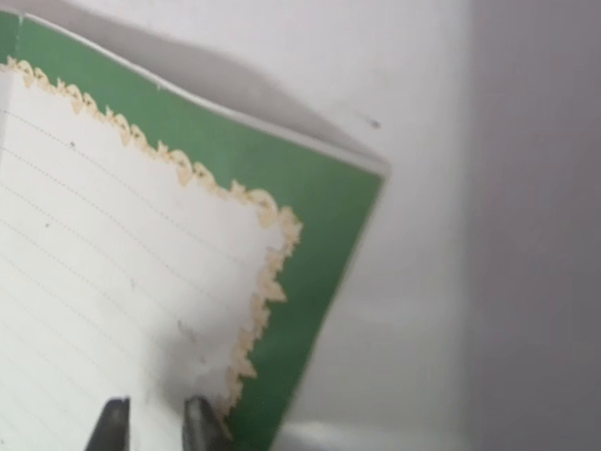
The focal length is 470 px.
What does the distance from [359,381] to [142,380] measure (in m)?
0.046

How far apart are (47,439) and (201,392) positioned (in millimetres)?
59

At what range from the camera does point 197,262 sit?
0.091 meters

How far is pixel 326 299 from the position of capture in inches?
3.34

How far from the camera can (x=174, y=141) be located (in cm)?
8.6

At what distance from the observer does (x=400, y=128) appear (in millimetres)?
75

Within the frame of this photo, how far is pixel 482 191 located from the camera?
0.240 feet

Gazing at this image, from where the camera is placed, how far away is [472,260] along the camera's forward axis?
7.6 centimetres

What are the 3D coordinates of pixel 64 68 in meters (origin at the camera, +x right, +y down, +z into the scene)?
(-0.051, -0.032, 0.092)

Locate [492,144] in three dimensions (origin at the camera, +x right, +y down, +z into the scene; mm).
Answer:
(24, -10, 71)

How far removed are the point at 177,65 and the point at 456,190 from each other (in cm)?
5.1

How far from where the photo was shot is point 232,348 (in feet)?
0.305

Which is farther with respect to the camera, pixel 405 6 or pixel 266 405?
pixel 266 405

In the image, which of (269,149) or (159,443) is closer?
(269,149)

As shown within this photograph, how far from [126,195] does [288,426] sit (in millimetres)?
51

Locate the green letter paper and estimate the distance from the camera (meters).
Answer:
(8, 225), 0.108 meters

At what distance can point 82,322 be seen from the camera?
10.6cm

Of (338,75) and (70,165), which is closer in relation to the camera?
(338,75)
